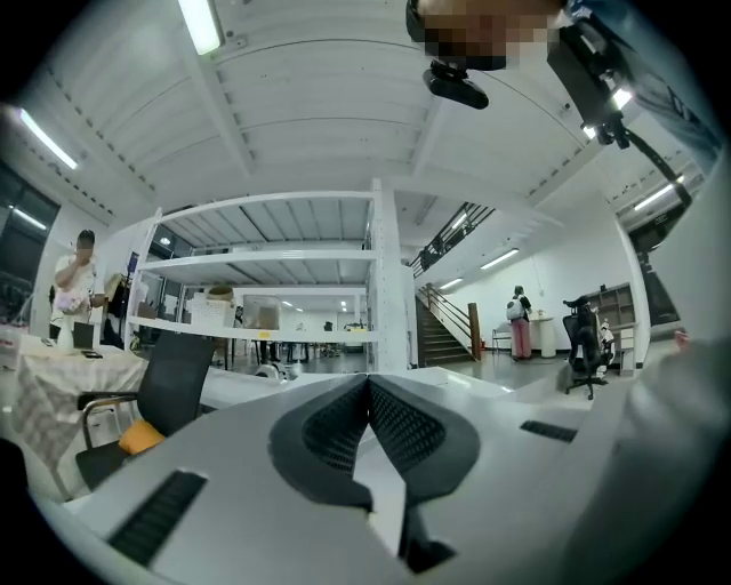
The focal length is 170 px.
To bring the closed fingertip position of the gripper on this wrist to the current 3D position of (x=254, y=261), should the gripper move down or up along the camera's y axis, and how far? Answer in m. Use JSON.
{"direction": "up", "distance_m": 0.231}

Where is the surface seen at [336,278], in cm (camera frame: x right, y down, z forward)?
(-22.5, -11.6, 130.3)

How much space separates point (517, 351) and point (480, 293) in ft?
6.836

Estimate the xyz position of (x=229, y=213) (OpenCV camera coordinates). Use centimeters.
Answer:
(-99.3, -58.4, 99.6)

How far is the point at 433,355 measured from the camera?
332.8 centimetres

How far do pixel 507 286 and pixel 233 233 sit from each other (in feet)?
16.569

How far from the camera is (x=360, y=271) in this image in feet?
3.816

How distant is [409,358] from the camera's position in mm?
3106

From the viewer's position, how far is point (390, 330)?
1227 millimetres

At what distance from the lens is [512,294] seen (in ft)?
10.830

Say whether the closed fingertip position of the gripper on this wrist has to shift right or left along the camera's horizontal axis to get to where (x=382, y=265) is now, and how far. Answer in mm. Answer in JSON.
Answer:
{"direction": "right", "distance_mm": 75}

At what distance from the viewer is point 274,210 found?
1063 mm

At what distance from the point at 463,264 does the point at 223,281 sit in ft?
16.958

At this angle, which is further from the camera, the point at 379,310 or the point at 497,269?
the point at 497,269

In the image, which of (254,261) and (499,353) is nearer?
(254,261)

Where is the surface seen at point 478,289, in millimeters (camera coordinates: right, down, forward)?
(3195, -105, 4420)

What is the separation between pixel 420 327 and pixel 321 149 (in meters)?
3.287

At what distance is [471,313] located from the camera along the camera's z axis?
3.463m

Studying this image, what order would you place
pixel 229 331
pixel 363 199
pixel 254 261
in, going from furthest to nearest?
1. pixel 363 199
2. pixel 254 261
3. pixel 229 331

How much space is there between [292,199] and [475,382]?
1.217 metres

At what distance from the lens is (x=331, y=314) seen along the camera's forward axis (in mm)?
6331

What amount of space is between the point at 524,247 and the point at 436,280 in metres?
2.781

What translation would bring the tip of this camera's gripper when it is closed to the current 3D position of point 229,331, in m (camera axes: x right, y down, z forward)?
(-0.700, 0.142, 0.621)

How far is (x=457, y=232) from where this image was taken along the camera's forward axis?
4159 mm

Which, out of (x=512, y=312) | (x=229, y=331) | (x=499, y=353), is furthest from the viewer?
(x=499, y=353)

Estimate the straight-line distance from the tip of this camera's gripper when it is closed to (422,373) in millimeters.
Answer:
427

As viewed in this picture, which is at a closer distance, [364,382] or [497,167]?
[364,382]
